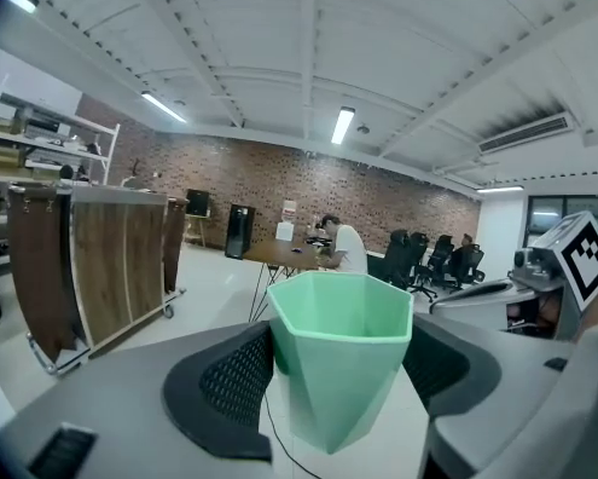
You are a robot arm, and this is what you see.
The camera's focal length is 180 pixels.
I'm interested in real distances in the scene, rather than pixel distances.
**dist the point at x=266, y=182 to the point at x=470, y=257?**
Looks like 14.0 ft.

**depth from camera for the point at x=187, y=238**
Approximately 12.5 ft.

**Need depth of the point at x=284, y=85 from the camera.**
Close to 7.1 ft.

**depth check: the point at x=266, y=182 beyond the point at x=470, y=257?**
Yes

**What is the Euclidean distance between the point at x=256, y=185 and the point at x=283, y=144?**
Estimated: 3.4 ft.

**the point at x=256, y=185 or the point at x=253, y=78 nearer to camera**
Should be the point at x=253, y=78.

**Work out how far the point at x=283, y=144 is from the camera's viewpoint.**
Around 11.9 ft.

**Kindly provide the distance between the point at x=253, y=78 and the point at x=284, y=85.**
Looks like 1.6 ft.

